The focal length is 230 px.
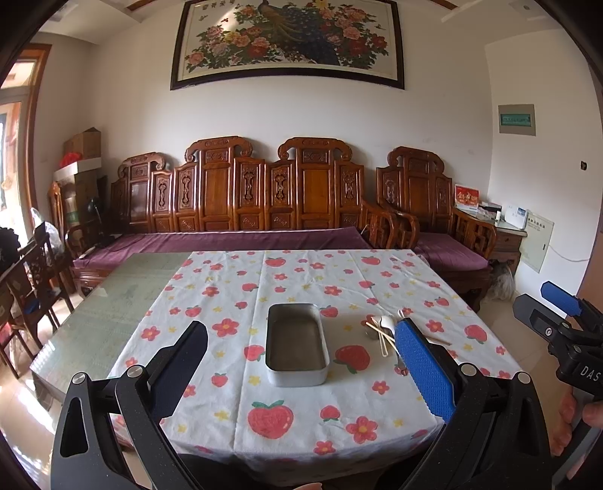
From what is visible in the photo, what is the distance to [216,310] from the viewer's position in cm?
61.1

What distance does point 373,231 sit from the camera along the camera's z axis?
135.3cm

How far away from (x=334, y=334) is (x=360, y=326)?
0.078m

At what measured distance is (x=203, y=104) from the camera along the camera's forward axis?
1.344m

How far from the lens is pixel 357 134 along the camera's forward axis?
1495mm

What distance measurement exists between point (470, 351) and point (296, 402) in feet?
1.476

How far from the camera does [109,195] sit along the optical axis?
1.481 meters

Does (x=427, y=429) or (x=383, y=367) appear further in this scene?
(x=383, y=367)

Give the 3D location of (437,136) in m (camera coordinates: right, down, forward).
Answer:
(1.125, -0.990, 1.479)

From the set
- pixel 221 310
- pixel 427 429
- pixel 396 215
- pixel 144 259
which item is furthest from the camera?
pixel 396 215

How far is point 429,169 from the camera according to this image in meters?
1.544

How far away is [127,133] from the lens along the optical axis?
1344 mm

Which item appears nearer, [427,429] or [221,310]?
[427,429]

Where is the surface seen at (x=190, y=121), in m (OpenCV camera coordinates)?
(-0.839, -1.019, 1.389)

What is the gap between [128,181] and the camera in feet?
4.800

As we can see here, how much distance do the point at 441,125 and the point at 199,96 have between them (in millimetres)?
1935

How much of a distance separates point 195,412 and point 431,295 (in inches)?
29.18

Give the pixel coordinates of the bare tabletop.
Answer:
[102, 313]
